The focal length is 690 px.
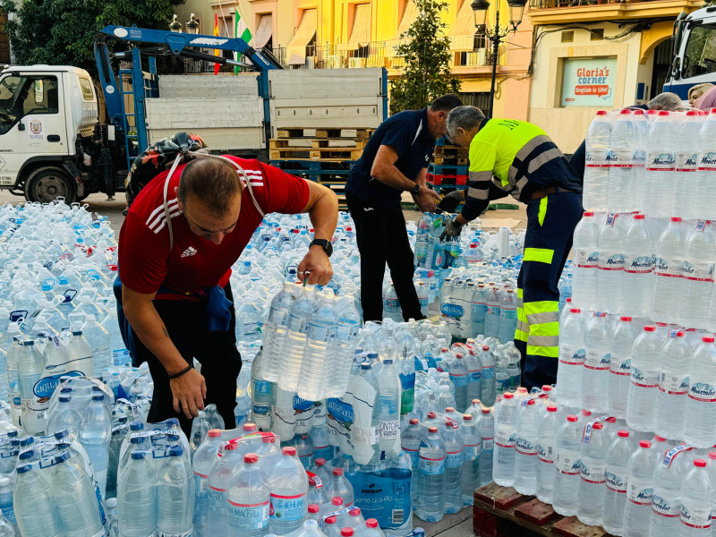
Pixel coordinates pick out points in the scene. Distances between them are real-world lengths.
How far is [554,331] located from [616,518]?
67.8 inches

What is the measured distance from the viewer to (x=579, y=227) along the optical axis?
147 inches

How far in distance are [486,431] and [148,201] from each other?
2.41 metres

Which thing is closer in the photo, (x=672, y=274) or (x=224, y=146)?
(x=672, y=274)

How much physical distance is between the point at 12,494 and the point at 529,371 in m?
3.42

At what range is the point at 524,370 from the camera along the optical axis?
4977 mm

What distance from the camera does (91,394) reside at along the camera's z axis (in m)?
3.36

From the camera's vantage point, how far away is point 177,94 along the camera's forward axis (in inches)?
577

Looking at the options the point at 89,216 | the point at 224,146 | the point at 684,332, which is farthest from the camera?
the point at 224,146

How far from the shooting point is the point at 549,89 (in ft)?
74.4

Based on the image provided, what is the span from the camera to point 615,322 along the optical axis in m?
3.48

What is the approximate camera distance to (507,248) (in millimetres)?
8680

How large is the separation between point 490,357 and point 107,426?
2.71 metres

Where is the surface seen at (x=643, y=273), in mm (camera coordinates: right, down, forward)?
(1427, 25, 3438)

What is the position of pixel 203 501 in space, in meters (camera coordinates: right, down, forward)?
(-0.64, 0.97, 2.87)

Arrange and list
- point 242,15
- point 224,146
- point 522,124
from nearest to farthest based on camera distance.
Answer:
1. point 522,124
2. point 224,146
3. point 242,15

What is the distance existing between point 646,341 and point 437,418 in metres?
1.20

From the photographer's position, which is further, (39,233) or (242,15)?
(242,15)

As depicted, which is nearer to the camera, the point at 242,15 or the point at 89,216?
the point at 89,216

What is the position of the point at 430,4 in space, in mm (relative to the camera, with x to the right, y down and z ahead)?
(1794, -6481, 16938)

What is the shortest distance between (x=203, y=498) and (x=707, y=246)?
2.48 m

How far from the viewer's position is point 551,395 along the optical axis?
3793mm

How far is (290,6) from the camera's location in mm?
30031
